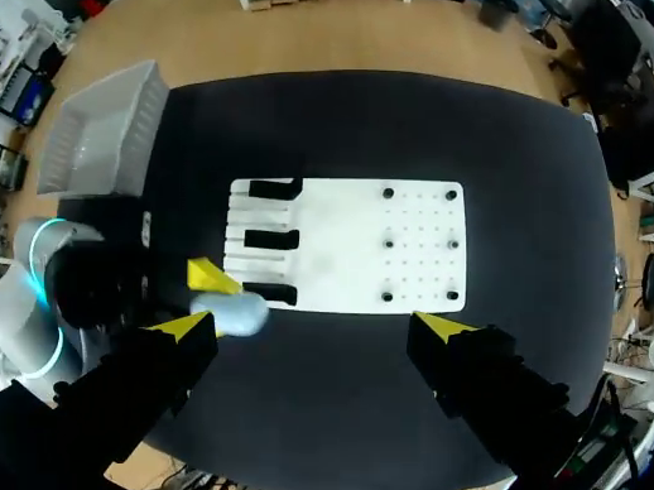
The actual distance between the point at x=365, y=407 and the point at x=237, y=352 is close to 17.6cm.
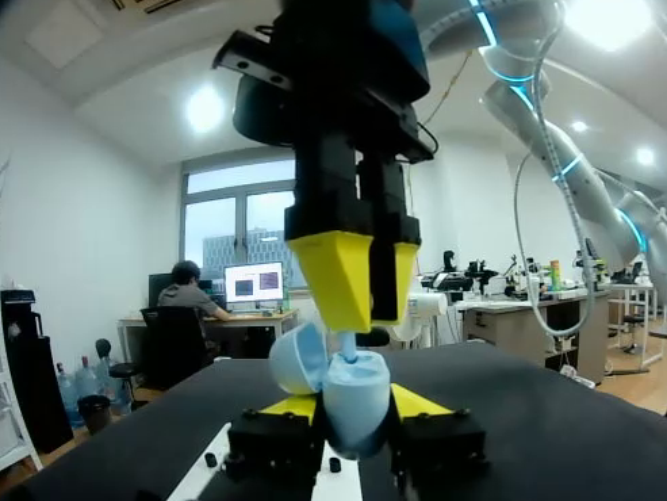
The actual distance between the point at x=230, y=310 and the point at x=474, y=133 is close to 311.4cm.
